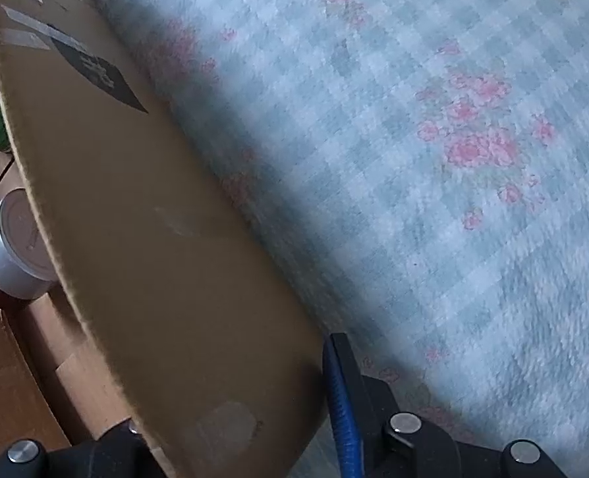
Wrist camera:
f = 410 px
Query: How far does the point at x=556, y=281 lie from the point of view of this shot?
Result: 209 millimetres
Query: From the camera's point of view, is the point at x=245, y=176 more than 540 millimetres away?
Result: no
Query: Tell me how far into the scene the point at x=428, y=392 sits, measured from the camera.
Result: 228 millimetres
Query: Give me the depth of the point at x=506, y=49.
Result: 224 millimetres
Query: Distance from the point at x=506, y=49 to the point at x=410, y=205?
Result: 129 millimetres
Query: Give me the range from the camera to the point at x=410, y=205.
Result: 240 millimetres
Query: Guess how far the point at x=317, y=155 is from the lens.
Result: 261 millimetres
